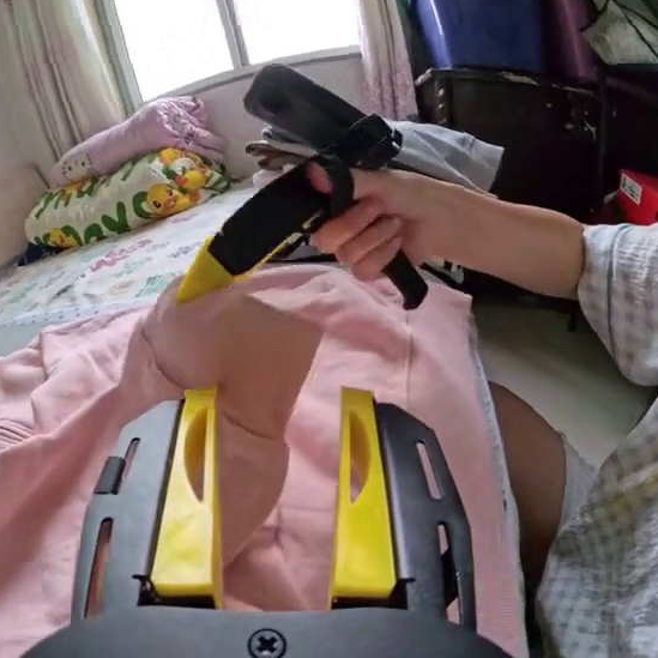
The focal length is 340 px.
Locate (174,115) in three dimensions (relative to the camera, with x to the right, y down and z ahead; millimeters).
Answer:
(-1048, -1611, 2048)

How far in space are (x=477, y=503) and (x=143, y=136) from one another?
9.089ft

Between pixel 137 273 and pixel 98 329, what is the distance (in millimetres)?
501

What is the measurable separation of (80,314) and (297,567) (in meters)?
1.17

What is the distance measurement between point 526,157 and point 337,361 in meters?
1.80

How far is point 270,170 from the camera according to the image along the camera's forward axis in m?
0.93

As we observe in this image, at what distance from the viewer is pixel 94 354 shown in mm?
680

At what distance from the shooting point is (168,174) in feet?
6.71

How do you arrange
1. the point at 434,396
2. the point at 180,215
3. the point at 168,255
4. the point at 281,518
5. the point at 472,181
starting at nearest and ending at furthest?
the point at 281,518 → the point at 434,396 → the point at 472,181 → the point at 168,255 → the point at 180,215

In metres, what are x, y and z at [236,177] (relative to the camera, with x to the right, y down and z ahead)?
(-0.800, -1.413, 2.887)

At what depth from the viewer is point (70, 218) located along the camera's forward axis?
2098 millimetres

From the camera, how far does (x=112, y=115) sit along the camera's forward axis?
2.46 metres

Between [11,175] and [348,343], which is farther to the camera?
[11,175]

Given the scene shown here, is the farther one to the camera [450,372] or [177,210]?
[177,210]

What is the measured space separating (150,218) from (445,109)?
195.1 cm

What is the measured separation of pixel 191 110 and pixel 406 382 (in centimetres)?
286.1

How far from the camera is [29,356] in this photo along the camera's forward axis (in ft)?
2.32

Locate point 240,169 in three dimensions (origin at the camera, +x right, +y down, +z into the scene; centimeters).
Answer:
(-75.6, -147.6, 284.8)

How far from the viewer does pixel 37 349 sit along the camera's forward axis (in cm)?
73.7

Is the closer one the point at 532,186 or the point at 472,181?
the point at 472,181

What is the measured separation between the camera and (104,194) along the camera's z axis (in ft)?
6.66

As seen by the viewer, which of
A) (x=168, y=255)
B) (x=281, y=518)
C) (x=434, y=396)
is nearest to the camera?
(x=281, y=518)

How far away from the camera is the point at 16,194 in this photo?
2.51m
